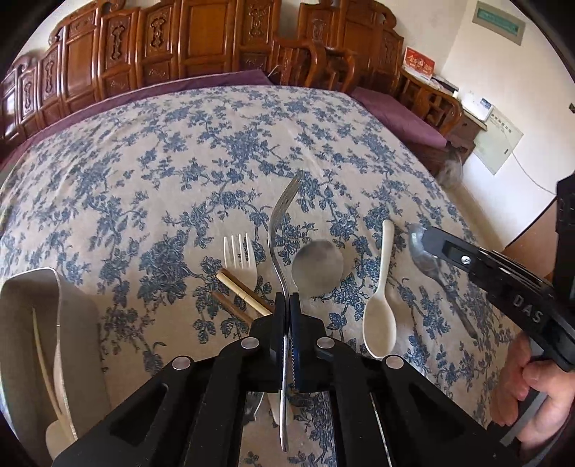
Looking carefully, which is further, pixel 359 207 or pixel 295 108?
pixel 295 108

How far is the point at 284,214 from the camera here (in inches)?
8.68

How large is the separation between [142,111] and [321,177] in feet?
1.264

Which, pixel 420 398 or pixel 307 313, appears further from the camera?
pixel 307 313

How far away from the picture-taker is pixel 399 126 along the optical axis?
0.692m

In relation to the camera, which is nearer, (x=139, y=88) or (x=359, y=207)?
(x=359, y=207)

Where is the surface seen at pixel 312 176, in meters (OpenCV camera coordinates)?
(0.032, -0.083, 0.262)

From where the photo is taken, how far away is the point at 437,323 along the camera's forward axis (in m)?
0.180

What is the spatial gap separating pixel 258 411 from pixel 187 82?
3.587 feet

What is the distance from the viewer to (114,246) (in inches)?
6.59

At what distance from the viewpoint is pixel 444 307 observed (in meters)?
0.191

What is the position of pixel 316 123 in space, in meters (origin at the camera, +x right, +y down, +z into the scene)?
(0.052, -0.216, 0.351)

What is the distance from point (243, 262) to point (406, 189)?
10.24 inches

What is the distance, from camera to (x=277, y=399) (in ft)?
0.421

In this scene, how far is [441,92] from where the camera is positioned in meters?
0.740

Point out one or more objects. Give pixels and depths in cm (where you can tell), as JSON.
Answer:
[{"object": "white plastic fork", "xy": [240, 255], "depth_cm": 18.5}, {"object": "metal fork", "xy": [277, 215]}, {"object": "tabletop", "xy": [216, 151], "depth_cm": 26.2}, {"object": "beige tray", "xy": [61, 298]}, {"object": "white spoon", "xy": [379, 316], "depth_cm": 17.0}, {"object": "metal spoon", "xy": [317, 269], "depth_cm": 18.7}]

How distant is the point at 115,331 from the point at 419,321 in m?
0.274

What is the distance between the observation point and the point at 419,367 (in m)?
0.152
